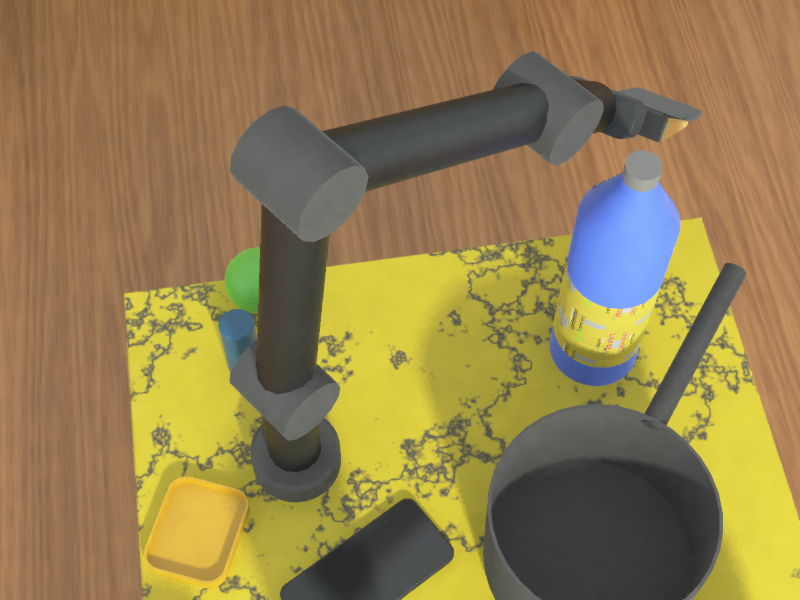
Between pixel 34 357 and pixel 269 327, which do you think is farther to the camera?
pixel 34 357

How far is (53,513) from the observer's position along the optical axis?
1.996 m

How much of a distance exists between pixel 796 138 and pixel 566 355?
1250mm

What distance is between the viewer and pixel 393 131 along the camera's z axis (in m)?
0.933

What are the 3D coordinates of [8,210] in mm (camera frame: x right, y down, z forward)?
(-674, -154, 2270)

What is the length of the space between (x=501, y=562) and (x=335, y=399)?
19.6 centimetres

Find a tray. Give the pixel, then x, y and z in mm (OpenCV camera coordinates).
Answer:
(197, 532), at (-188, 216, 1227)

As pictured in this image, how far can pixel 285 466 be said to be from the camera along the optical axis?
3.983 feet

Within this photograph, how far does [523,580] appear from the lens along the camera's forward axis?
1.204m

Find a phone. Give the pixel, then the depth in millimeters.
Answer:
[377,560], 1209 millimeters

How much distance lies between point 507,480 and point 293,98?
132.7 centimetres

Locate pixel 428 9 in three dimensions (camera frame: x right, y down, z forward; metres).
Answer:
(0.054, -0.551, 2.503)

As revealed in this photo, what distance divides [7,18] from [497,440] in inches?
63.52

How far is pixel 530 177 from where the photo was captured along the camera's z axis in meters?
2.310

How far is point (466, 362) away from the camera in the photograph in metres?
1.321

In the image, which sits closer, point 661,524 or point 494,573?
point 494,573

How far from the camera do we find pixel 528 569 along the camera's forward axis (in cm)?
121.0

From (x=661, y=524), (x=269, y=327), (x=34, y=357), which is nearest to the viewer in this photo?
(x=269, y=327)

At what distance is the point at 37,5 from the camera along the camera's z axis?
8.215 ft
